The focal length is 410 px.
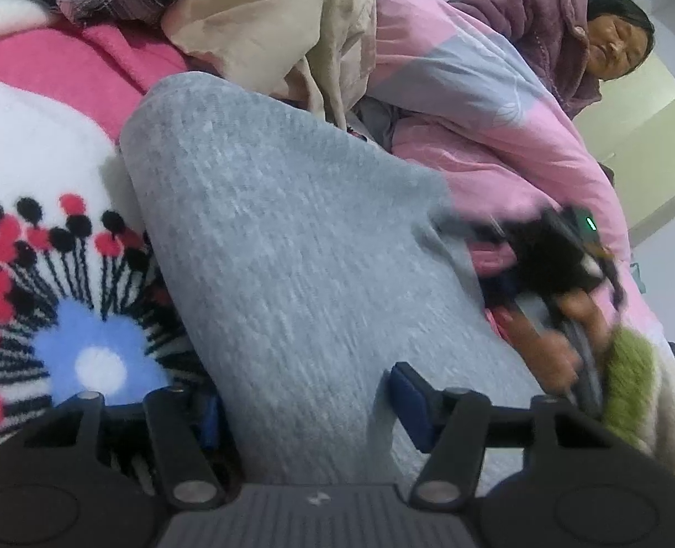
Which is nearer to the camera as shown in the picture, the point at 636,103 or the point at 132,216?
the point at 132,216

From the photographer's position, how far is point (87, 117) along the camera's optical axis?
15.5cm

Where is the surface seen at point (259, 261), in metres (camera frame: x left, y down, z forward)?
(0.023, -0.004, 0.121)

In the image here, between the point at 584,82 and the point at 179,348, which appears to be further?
the point at 584,82

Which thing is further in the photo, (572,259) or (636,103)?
(636,103)

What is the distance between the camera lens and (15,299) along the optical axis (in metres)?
0.092

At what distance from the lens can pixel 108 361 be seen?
107 millimetres

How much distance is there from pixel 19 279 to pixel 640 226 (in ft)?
6.934

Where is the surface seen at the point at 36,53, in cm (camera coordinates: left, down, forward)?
(15.0, -11.2, 14.5)

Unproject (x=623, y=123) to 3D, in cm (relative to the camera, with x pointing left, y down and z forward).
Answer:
(-126.1, -65.4, 140.5)

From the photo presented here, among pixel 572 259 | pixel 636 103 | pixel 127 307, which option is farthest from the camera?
pixel 636 103

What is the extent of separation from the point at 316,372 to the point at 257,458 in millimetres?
30

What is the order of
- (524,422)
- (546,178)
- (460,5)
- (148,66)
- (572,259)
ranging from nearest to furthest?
(524,422)
(148,66)
(572,259)
(546,178)
(460,5)

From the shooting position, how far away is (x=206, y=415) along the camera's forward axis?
9.1 cm

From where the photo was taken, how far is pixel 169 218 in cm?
11.9

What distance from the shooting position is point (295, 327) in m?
0.118

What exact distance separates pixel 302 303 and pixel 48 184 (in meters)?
0.103

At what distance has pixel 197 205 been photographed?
11.9cm

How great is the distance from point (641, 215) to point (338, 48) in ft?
5.963

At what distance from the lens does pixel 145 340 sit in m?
0.122

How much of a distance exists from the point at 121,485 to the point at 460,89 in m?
0.505

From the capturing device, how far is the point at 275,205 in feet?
0.453

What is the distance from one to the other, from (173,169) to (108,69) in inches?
5.04
